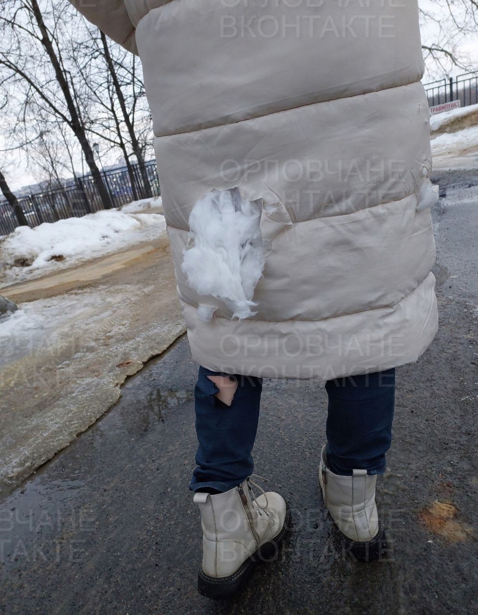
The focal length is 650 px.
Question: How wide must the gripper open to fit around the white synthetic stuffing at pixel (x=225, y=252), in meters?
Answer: I'd say 0.138 m.

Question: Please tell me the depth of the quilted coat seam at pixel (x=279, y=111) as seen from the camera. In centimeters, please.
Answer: It's 108.2 cm away.

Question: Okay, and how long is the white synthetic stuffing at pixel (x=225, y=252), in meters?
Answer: Looks like 0.222 m.

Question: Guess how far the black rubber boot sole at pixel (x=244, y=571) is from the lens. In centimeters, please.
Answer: Close to 136.0 cm.

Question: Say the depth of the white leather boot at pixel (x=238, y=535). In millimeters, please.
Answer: The white leather boot at pixel (x=238, y=535) sits about 1355 mm away.

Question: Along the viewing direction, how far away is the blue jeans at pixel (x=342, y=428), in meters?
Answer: Approximately 1.313 m.

